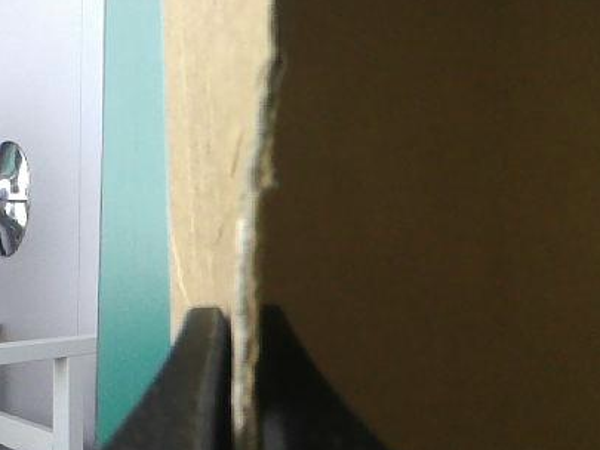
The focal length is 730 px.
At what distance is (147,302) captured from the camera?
19.86 inches

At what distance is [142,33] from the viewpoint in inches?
20.20

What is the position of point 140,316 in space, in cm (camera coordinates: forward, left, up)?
(51.1, 11.2, -6.4)

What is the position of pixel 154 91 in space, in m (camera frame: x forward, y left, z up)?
(0.502, 0.101, 0.094)

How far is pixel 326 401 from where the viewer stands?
8.9 centimetres

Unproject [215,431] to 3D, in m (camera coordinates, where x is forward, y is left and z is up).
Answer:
(0.084, 0.010, -0.023)

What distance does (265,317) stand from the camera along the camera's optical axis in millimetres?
112

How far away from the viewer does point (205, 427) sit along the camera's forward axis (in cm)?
8.3

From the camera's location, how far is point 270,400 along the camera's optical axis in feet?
0.291

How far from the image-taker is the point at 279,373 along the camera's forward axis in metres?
0.095

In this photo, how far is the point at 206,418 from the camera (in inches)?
3.34

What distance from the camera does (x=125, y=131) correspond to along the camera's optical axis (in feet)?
1.741
